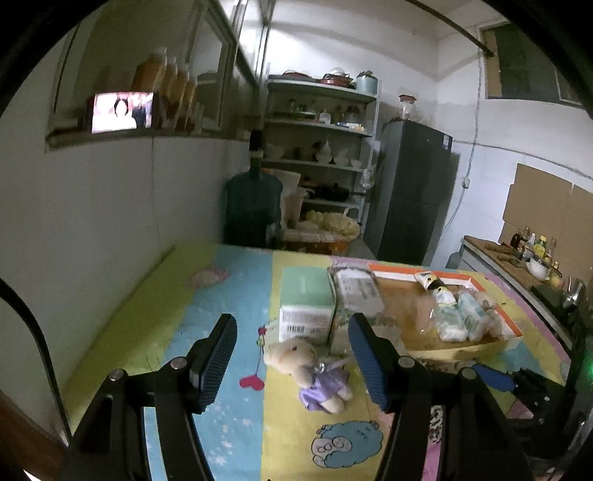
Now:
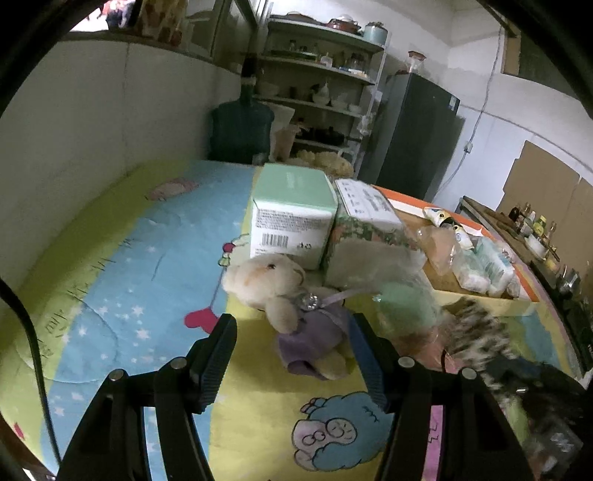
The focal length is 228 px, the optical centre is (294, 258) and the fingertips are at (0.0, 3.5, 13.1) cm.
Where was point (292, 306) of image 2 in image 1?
[309, 372]
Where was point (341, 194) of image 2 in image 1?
[340, 288]
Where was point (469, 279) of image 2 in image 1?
[447, 334]
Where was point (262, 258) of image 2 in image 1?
[288, 343]
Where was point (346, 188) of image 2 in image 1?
[344, 280]
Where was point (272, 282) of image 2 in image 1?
[296, 358]
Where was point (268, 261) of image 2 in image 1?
[292, 344]
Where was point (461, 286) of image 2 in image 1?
[441, 340]
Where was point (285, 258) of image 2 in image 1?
[303, 342]
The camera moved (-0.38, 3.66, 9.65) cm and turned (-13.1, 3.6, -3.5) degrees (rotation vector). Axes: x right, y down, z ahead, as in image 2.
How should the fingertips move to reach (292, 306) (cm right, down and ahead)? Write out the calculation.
Match in image 1: (309, 372)
Lens distortion: small
Without the rotation = (309, 372) rotated by (13.1, -3.6, 3.5) degrees = (289, 313)
Parallax in y = 313 - 306 = 7 px, too small to triangulate
Depth ≈ 13.8 cm
Right of the camera = (x - centre x) * depth / focal length = (292 - 294) * 13.8 / 228 = -0.1 cm
Down from the camera = (y - centre y) * depth / focal length = (306 - 258) * 13.8 / 228 = 2.9 cm
Offset = (right, down, depth) - fingertips = (-0.1, 2.9, 13.8) - (0.0, 3.5, 13.1) = (-0.1, -0.6, 0.7) cm
Between the fingers? maybe
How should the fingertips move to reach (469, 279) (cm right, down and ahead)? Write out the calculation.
Match in image 1: (447, 334)
Lens distortion: too large to triangulate
Depth ≈ 22.1 cm
Right of the camera ≈ 21.8 cm
Down from the camera ≈ 2.6 cm
Offset = (right, down, depth) - fingertips = (21.8, 2.6, 22.1) - (0.0, 3.5, 13.1) = (21.8, -0.9, 9.0) cm
Between the fingers? no
